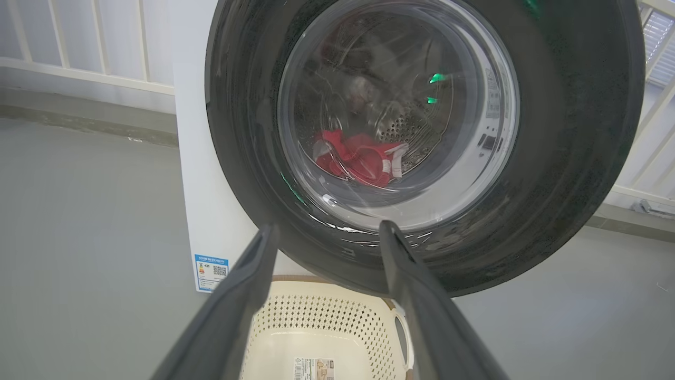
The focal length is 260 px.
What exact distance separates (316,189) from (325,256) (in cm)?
10.9

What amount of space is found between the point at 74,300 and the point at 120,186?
437mm

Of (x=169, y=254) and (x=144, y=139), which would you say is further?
(x=144, y=139)

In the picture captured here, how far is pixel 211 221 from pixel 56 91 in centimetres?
125.9

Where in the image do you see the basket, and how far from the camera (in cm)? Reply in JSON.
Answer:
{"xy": [327, 321], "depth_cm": 52.3}

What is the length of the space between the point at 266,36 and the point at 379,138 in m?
0.246

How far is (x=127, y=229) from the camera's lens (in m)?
0.661

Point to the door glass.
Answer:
(463, 174)

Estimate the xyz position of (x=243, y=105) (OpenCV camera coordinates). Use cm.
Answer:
(-12.4, -10.5, 33.8)

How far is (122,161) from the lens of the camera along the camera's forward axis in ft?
3.032

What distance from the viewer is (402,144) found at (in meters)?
0.461

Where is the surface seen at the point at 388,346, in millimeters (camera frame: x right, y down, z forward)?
(89, 282, 442)

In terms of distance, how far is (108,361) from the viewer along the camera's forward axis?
403 mm

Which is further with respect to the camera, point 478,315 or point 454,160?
point 478,315

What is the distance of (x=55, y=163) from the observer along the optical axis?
0.837 meters

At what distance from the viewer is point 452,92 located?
0.383 metres

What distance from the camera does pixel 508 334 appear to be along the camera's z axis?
2.013ft

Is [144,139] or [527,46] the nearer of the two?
[527,46]

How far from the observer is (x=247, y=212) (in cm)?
39.8
